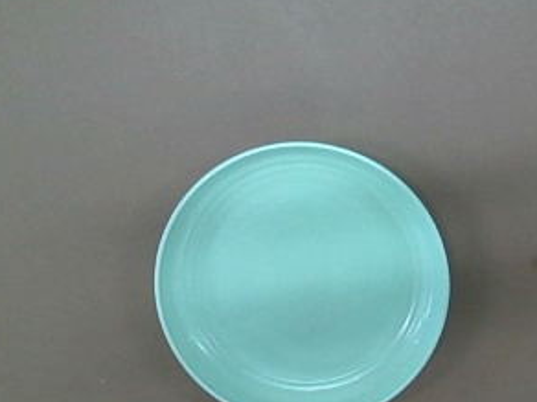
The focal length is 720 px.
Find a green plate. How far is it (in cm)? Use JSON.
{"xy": [302, 287], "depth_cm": 50.0}
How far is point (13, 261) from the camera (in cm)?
50.5
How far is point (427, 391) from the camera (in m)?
0.516
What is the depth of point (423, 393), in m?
0.517
